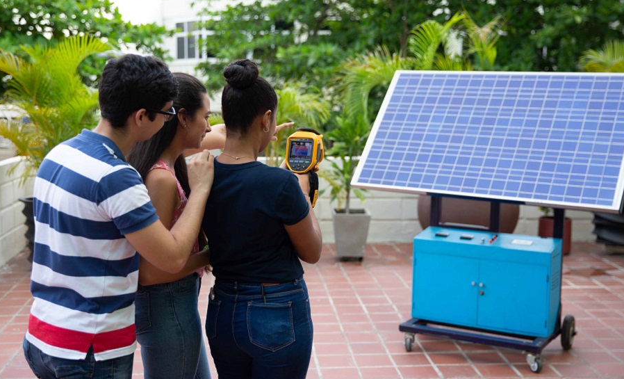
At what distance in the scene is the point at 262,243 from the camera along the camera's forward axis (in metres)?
2.11

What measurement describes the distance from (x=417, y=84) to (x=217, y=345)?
3.43 m

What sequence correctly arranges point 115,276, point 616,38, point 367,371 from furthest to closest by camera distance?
1. point 616,38
2. point 367,371
3. point 115,276

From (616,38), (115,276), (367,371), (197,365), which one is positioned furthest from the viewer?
(616,38)

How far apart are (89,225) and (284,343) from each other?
2.24 ft

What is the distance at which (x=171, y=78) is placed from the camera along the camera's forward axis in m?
1.92

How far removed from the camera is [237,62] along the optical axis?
2.13 m

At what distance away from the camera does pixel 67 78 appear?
21.8 ft

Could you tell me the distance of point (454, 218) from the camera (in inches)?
282

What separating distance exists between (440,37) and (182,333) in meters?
6.08

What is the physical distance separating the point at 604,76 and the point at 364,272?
2852 mm

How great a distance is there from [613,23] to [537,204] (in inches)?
264

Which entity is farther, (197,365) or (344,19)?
(344,19)

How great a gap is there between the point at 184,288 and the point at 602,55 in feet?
23.4

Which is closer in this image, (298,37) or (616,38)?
(616,38)

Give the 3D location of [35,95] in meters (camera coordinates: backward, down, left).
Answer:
(-6.60, -0.88, 2.59)

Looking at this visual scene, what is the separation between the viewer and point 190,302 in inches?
86.5

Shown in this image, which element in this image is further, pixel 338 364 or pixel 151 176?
pixel 338 364

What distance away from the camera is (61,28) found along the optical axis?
7802 mm

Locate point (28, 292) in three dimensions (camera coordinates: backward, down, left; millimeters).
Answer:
(-5810, 847, 2334)

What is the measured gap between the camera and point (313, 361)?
4.39 meters

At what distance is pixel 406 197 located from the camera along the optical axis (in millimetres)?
7836

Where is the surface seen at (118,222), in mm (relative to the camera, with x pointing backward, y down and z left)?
(-1800, 83, 493)
